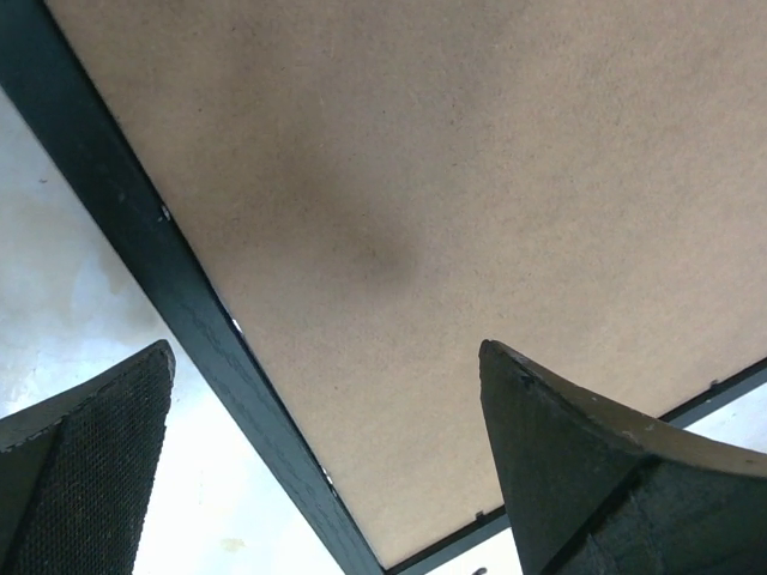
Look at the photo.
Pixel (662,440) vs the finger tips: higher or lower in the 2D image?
lower
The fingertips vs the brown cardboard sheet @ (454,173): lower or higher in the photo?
lower
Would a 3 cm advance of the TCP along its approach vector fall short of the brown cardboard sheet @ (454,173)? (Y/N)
Y
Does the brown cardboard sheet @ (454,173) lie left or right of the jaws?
right
